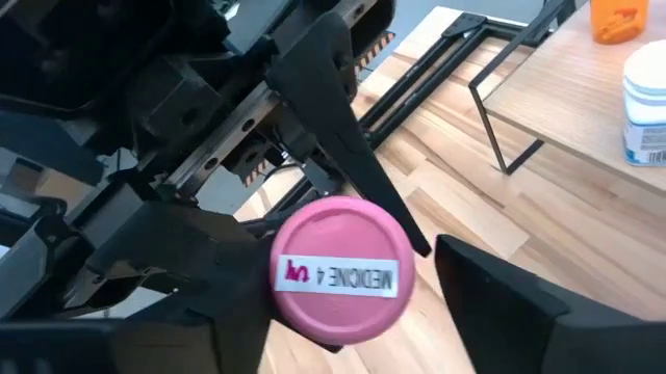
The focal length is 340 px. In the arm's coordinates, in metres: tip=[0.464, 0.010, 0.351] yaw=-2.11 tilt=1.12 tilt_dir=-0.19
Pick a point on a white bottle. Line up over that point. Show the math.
White bottle: pixel (643, 82)
Where the gripper would land: (362, 246)
Gap right in the picture ≈ 0.133 m
Gap up in the picture ≈ 0.128 m
Picture right, in the arm's axes = (cos(yaw), sin(yaw)) = (cos(-2.11), sin(-2.11)) = (-0.513, -0.858)
Picture up, in the arm's axes = (-sin(yaw), cos(yaw)) = (0.858, -0.513)
Move = gap right · picture right + gap up · picture up = 0.133 · (-0.513, -0.858) + 0.128 · (0.858, -0.513) = (0.042, -0.180) m
Goal = tip + move = (0.464, 0.010) + (0.042, -0.180) = (0.506, -0.170) m
Length of the move = √(0.042² + (-0.180)²) = 0.185 m
Lined up before the move (within 0.02 m)? 0.185 ≥ 0.02, so no
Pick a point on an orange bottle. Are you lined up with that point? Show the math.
Orange bottle: pixel (614, 25)
Where the gripper would land: (362, 246)
Gap right in the picture ≈ 0.170 m
Gap up in the picture ≈ 0.255 m
Picture right, in the arm's axes = (cos(yaw), sin(yaw)) = (cos(-2.11), sin(-2.11)) = (-0.513, -0.858)
Picture up, in the arm's axes = (-sin(yaw), cos(yaw)) = (0.858, -0.513)
Move = gap right · picture right + gap up · picture up = 0.170 · (-0.513, -0.858) + 0.255 · (0.858, -0.513) = (0.132, -0.277) m
Goal = tip + move = (0.464, 0.010) + (0.132, -0.277) = (0.596, -0.267) m
Length of the move = √(0.132² + (-0.277)²) = 0.307 m
Lined up (within 0.02 m)? 0.307 ≥ 0.02, so no
